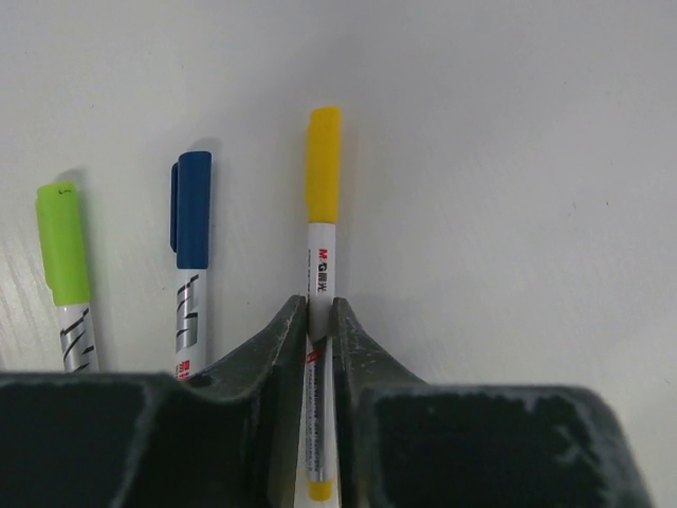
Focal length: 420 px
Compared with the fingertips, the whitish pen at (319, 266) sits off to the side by 0.008 m to the left.
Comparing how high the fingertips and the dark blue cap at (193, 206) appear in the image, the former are lower.
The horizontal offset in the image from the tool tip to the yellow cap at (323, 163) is 0.007 m to the left.
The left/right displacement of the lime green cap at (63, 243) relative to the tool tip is 0.095 m to the left.
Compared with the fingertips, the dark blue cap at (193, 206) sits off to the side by 0.053 m to the left.
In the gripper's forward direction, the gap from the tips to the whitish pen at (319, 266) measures 0.012 m.
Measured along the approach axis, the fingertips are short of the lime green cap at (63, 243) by 0.011 m.
